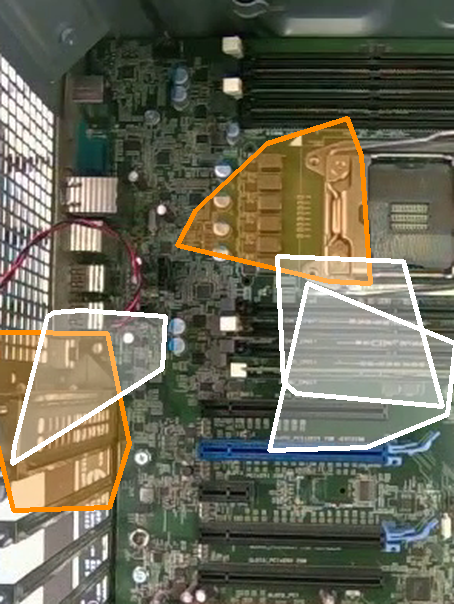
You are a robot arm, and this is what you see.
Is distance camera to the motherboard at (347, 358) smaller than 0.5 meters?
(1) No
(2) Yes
2
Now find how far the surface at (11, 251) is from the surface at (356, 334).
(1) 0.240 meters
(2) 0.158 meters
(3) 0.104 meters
2
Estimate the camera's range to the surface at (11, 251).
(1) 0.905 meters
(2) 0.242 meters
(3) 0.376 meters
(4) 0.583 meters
2
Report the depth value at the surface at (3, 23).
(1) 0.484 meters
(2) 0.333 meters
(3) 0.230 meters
3
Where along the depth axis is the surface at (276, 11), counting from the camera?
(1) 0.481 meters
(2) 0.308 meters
2
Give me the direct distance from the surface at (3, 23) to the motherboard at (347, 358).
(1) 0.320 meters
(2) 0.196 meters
2
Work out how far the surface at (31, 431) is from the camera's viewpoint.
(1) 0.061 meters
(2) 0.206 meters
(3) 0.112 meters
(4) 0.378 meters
2
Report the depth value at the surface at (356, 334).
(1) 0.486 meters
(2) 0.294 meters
2
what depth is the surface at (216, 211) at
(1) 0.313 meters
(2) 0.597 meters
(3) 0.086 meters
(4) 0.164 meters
1
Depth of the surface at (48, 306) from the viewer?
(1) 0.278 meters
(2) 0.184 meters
1
